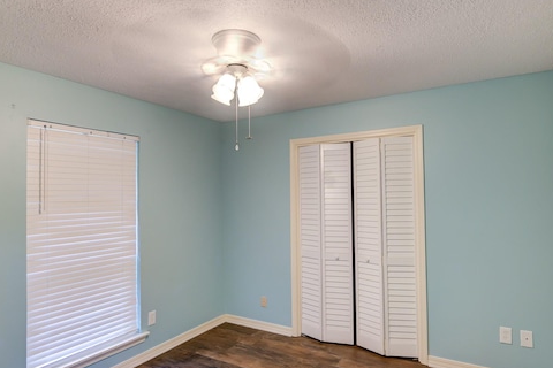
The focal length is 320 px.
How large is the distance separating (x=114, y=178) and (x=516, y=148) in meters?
3.22

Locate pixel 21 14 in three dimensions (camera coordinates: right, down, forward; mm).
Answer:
(-1234, -822, 1578)

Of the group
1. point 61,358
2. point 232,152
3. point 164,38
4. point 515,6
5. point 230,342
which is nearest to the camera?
point 515,6

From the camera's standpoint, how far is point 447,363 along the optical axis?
8.38 ft

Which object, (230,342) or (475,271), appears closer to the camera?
(475,271)

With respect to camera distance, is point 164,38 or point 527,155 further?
point 527,155

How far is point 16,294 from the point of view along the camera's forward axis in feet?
6.92

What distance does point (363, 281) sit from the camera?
9.84 feet

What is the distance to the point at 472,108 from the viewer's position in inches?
99.5

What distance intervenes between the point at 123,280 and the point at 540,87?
3648 millimetres

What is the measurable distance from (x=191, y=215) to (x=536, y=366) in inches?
126

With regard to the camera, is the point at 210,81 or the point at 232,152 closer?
the point at 210,81

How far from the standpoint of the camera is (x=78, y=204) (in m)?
2.48

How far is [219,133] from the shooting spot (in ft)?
12.7

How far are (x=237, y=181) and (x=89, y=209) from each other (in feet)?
5.24

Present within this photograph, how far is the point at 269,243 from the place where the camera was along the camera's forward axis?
3512mm

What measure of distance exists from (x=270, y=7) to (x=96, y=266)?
2.33 metres

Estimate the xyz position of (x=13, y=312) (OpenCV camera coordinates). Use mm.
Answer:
(-1713, 838, 2090)

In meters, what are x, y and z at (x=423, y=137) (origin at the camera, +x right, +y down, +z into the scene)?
(1.28, -0.40, 2.73)

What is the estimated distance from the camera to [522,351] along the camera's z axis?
2.30 meters

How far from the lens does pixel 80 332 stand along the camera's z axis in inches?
96.2

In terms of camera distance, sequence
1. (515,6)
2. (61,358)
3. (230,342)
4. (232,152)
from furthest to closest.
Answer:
1. (232,152)
2. (230,342)
3. (61,358)
4. (515,6)

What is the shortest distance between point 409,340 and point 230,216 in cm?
224
